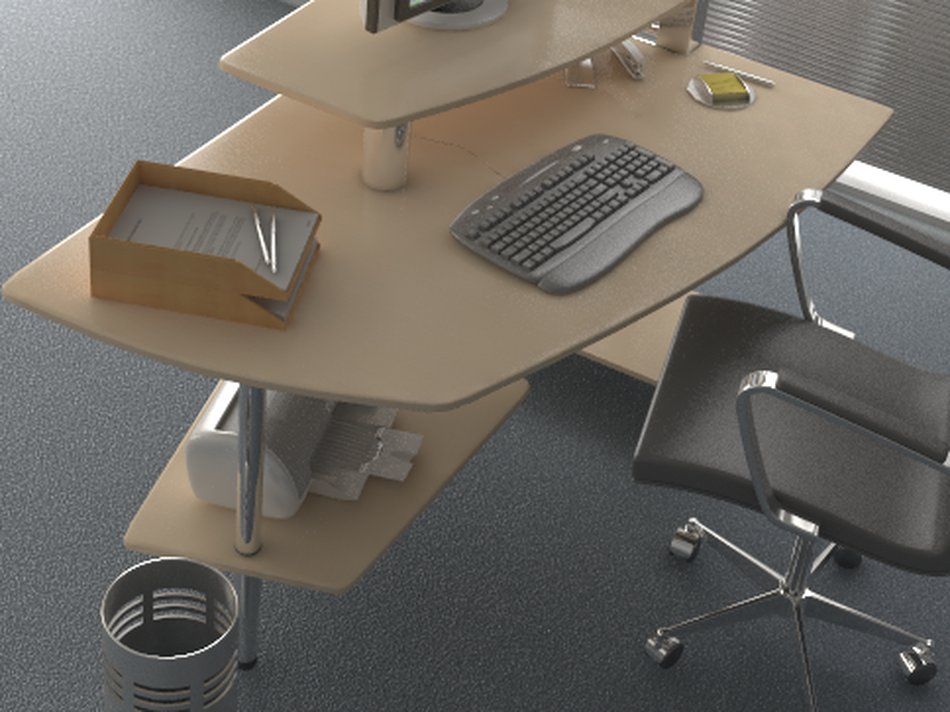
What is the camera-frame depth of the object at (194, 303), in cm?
274.2
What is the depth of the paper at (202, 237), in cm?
272.0
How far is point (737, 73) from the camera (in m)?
3.453
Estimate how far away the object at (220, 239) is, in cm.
271.0
